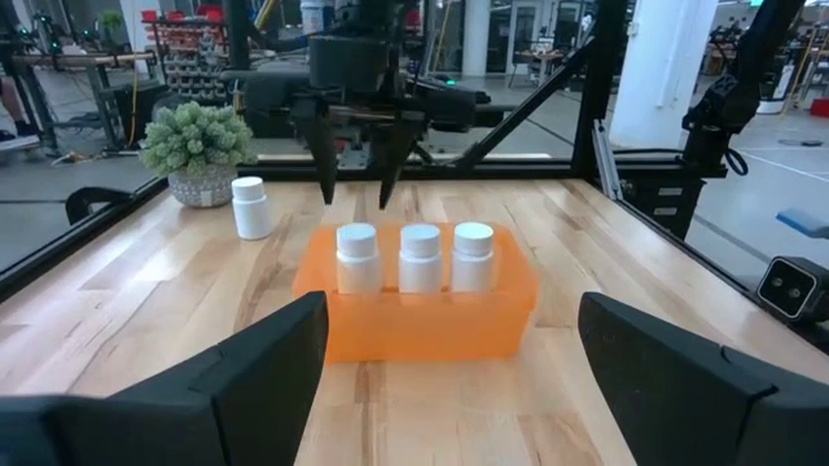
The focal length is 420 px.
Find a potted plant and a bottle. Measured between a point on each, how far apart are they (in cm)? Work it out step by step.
Potted plant: pixel (194, 153), depth ≈ 59.7 cm
Bottle: pixel (421, 264), depth ≈ 36.6 cm
Offset in the image plane ≈ 35.3 cm
Depth offset = 59.7 − 36.6 = 23.1 cm
Straight-line distance = √(offset in the image plane² + depth offset²) = √(35.3² + 23.1²) = 42.2 cm
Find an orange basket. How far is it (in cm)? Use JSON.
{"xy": [390, 325], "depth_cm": 32.6}
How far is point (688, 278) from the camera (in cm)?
47.3
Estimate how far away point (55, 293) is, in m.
0.439
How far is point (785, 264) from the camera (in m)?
0.420
